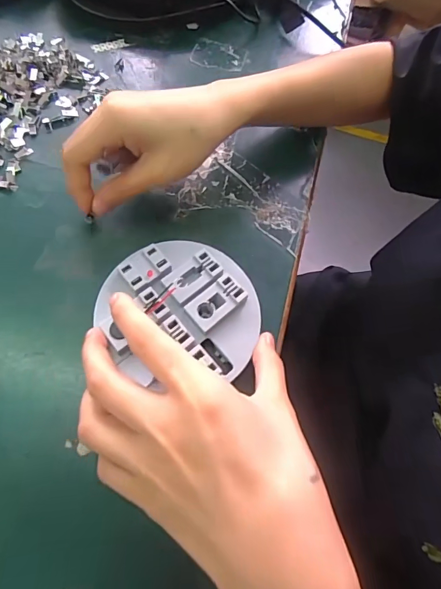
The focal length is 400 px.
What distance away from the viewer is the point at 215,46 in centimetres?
38.5

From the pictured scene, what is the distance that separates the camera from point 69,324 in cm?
26.9

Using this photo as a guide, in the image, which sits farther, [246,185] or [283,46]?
[283,46]

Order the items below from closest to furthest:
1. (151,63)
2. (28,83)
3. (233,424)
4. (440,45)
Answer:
1. (233,424)
2. (440,45)
3. (28,83)
4. (151,63)

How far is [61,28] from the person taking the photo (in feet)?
1.25

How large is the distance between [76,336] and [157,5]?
0.36 m

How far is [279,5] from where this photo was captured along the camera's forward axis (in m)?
0.40

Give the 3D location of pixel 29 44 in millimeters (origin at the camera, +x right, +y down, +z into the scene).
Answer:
(-192, -251, 357)

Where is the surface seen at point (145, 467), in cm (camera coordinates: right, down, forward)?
(-3.4, 7.3, 19.8)

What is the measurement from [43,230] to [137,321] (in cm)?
13.2

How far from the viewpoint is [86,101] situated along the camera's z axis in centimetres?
33.5

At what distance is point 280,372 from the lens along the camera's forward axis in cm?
24.1

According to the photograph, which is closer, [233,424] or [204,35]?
[233,424]

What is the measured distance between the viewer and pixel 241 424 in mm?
190

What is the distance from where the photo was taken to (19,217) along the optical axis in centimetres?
29.1

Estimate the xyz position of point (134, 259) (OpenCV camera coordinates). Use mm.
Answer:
(-56, -26, 264)

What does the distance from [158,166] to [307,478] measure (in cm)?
18.8

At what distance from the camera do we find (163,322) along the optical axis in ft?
0.82

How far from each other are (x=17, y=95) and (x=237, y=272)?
0.26 meters

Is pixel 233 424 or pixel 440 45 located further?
pixel 440 45

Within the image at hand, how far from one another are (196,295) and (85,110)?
20.9 centimetres

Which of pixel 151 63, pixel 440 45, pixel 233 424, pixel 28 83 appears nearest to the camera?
pixel 233 424

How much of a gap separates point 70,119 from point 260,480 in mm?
309
